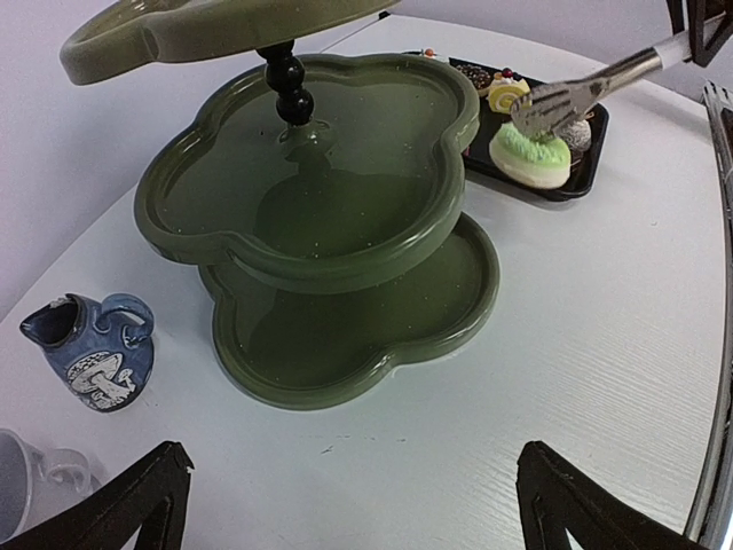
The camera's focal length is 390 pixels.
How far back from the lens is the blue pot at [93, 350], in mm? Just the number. 250
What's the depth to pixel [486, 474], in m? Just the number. 0.228
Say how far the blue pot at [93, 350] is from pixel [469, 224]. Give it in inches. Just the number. 13.3
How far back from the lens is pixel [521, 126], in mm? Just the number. 274
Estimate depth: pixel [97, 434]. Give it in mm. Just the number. 270
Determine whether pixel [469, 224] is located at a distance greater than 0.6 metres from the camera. No.
